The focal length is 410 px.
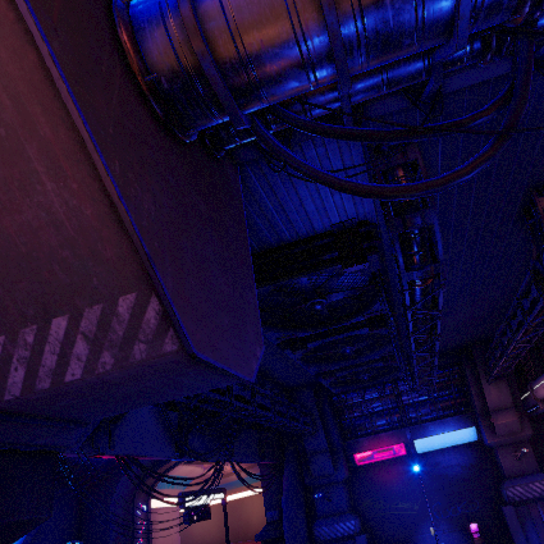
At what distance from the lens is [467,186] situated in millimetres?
11280

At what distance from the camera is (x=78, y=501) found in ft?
117

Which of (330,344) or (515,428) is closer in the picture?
(330,344)

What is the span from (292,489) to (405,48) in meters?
29.3

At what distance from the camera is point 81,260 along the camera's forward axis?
4.54 m

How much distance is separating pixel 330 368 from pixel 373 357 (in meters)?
2.29

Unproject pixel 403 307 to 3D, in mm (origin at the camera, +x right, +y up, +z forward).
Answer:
(4712, -1293, 13964)

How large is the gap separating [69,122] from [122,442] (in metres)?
14.1

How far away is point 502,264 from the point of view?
15979 mm

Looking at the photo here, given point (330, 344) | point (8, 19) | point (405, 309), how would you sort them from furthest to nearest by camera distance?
point (330, 344) → point (405, 309) → point (8, 19)

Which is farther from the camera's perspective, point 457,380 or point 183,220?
point 457,380

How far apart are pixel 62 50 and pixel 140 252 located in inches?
74.4

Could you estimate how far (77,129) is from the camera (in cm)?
414

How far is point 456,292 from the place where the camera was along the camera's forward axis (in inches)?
703

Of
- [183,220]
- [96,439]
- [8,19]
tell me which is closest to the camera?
[8,19]

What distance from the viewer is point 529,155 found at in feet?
34.3

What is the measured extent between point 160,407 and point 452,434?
21629mm

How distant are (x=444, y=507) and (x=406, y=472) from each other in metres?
3.38

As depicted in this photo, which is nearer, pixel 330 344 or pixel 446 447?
pixel 330 344

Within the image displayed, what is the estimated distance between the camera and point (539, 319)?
46.6 ft

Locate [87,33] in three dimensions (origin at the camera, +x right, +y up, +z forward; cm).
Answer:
(-184, 241, 465)

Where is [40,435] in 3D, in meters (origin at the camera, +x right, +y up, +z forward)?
(-3.65, -2.66, 6.92)

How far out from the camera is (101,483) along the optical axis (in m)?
35.7
